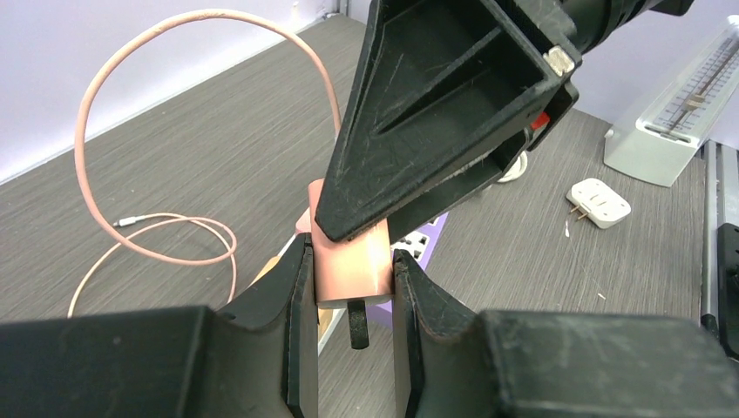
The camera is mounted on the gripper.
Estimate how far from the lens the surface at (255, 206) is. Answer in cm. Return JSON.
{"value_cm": 42.7}
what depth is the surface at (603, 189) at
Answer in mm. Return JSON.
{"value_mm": 482}
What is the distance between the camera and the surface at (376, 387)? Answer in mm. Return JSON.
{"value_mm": 316}
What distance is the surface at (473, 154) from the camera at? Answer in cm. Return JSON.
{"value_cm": 11.4}
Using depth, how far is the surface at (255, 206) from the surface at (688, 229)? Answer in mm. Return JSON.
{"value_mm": 539}
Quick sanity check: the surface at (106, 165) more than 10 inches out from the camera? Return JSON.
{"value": true}
